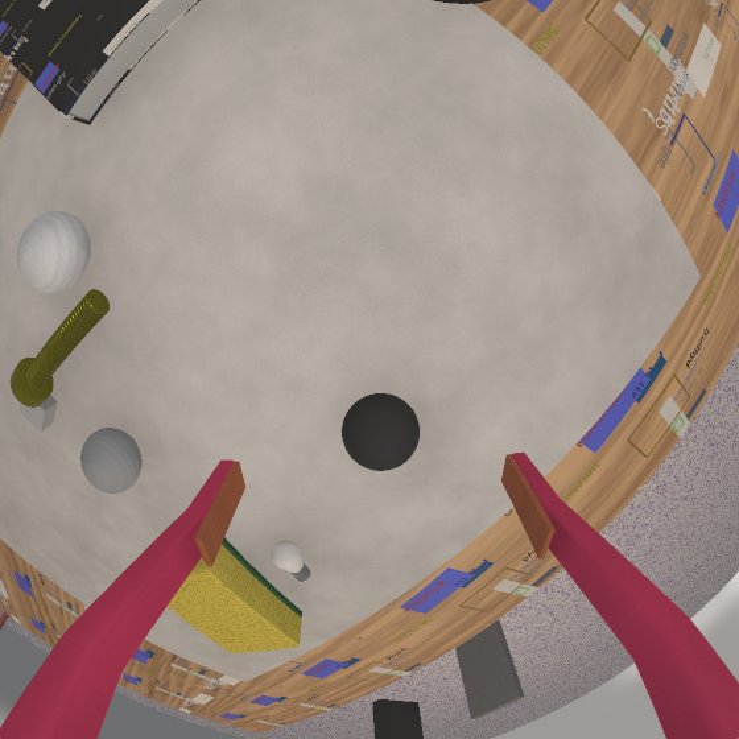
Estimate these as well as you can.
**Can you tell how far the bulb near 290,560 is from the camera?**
about 20.6 cm

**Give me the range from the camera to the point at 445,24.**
about 11.8 cm

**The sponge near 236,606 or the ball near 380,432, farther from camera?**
the sponge

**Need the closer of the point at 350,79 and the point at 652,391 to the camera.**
the point at 350,79

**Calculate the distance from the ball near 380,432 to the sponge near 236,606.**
about 17.3 cm

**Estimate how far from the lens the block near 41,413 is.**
about 16.6 cm

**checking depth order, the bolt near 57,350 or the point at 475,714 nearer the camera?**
the bolt near 57,350

